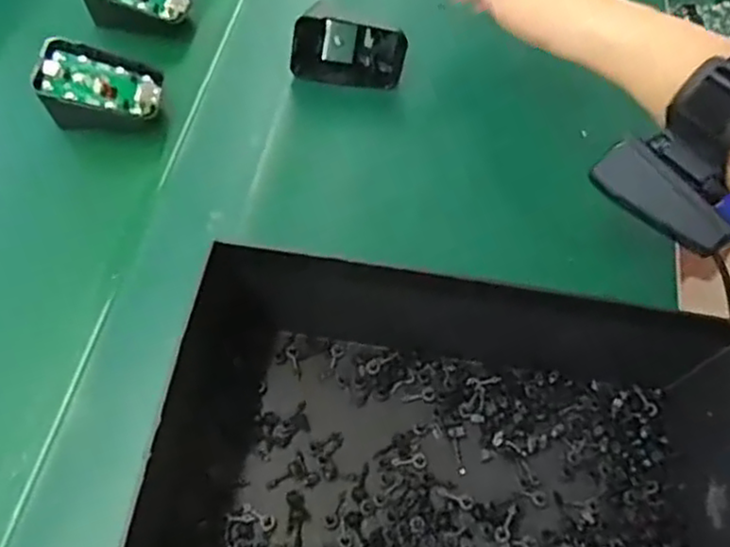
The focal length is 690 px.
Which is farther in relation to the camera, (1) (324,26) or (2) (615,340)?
(1) (324,26)

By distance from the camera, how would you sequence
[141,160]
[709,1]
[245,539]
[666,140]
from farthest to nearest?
[709,1]
[141,160]
[666,140]
[245,539]

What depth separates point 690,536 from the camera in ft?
1.031

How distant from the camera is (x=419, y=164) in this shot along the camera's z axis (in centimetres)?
44.7

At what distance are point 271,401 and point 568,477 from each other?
14.5cm

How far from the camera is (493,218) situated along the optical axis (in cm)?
44.5

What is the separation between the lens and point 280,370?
34.0cm

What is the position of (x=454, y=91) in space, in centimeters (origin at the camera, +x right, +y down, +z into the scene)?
(5.9, -12.0, 44.7)

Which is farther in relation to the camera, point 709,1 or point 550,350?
point 709,1

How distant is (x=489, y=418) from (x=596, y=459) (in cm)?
5.4

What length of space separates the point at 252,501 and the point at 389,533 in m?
0.063

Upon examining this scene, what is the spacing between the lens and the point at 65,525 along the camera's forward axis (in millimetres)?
326

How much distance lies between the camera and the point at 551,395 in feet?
1.136

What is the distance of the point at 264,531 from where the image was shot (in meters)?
0.307

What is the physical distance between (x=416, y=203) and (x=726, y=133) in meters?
0.188

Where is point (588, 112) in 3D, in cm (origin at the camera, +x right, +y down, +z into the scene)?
(14.2, -10.2, 43.3)

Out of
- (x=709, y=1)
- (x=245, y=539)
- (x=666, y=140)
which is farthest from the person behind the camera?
(x=709, y=1)

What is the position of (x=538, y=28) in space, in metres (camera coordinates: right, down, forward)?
(0.092, -0.130, 0.359)

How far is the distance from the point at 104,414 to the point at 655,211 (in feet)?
0.955

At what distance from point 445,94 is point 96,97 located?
21.7 centimetres

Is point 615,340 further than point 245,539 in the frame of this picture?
Yes

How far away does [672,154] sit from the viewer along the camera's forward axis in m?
0.337

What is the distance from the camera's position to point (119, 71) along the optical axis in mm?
398
